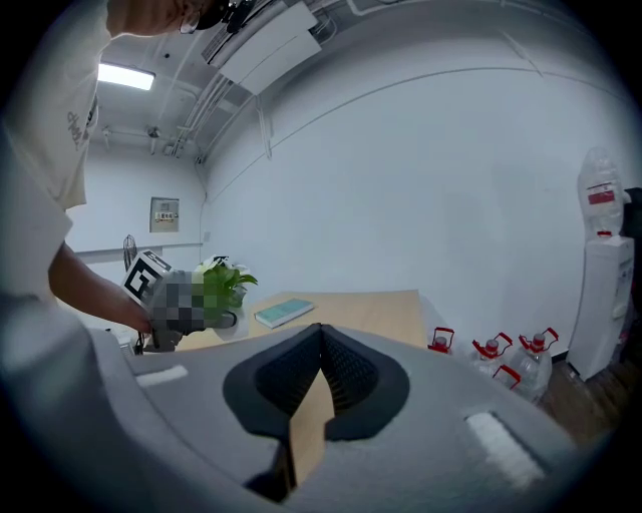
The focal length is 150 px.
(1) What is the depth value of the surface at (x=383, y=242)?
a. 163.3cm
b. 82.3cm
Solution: b
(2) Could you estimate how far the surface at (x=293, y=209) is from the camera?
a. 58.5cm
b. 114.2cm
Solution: b
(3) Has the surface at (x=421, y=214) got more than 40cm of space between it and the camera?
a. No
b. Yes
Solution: b
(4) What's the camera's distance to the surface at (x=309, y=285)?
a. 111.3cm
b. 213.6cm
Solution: a
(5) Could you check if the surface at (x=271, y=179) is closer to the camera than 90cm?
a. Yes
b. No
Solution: b
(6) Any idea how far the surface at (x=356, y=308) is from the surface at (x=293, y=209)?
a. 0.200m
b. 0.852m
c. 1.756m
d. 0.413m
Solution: b
